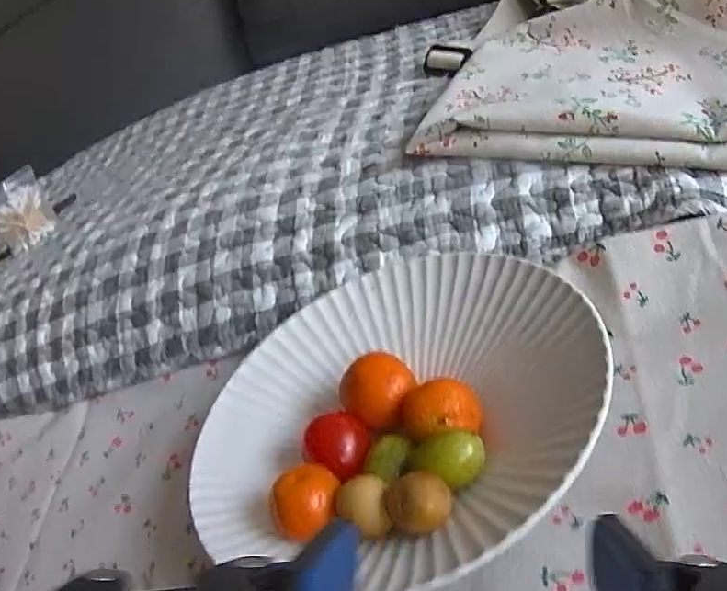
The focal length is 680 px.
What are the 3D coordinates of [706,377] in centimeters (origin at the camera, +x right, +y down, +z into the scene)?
(16.2, 3.7, 29.4)

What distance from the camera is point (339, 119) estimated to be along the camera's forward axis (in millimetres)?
604

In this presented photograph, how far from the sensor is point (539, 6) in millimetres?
667

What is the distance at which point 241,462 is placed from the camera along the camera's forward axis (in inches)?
13.77

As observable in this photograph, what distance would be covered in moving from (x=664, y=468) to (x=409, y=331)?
165 mm

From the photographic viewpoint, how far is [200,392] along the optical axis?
462 millimetres

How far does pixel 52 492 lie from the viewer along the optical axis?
0.46 m

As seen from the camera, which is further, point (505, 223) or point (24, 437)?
point (24, 437)

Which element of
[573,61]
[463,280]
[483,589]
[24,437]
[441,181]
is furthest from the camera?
[24,437]

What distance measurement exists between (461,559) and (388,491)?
5.2 centimetres

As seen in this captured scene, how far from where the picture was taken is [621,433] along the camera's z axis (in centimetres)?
29.4

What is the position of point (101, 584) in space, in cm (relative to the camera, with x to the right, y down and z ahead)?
(-3.9, 3.9, 8.6)

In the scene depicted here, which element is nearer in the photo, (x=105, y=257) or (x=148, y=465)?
(x=148, y=465)

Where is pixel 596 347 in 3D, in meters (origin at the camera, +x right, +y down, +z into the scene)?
(0.102, 0.022, 0.287)

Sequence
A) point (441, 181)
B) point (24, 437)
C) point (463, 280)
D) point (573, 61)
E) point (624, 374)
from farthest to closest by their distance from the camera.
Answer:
point (24, 437) > point (573, 61) > point (441, 181) > point (463, 280) > point (624, 374)

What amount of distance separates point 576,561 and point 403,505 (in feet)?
0.25

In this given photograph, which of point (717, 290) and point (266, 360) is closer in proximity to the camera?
point (717, 290)

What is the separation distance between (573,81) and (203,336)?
0.31m

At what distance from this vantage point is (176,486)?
0.40 metres

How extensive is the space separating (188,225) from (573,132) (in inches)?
11.68

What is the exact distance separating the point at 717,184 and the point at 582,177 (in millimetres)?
85

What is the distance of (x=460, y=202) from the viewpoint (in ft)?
1.41

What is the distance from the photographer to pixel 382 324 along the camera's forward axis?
0.39 metres
